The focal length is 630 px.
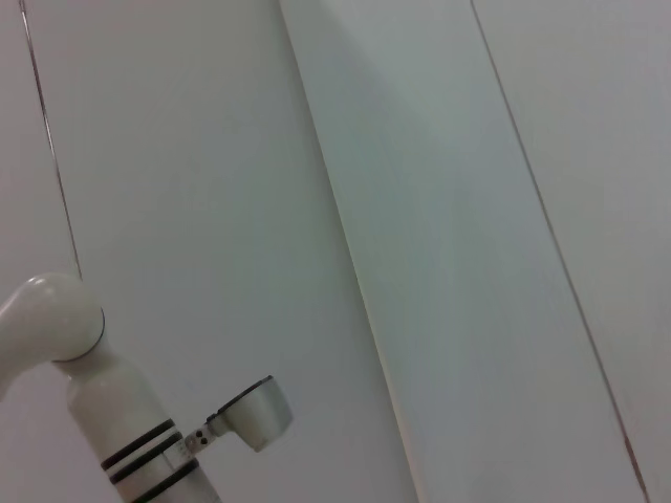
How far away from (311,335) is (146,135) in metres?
0.35

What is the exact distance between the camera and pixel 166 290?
0.84 meters

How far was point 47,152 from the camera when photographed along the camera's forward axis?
831mm

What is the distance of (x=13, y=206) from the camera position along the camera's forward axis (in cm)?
80.6

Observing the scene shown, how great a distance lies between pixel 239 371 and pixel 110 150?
0.34m

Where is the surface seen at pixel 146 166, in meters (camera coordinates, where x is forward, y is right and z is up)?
(0.859, -0.264, 0.117)

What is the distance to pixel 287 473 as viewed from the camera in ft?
2.73

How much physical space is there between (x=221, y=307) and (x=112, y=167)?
0.24 metres

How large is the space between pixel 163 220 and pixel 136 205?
0.126ft

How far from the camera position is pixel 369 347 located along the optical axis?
2.924 ft

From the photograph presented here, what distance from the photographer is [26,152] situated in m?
0.82

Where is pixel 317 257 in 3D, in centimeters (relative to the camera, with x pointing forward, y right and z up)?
(89.6, -3.6, -0.6)

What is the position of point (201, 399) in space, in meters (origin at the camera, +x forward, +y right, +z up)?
(0.823, -0.182, -0.190)

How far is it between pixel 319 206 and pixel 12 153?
40.4 cm

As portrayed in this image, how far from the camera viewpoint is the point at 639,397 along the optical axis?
520mm

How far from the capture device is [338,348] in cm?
88.0

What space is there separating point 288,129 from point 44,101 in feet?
1.06

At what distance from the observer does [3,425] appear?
0.76m
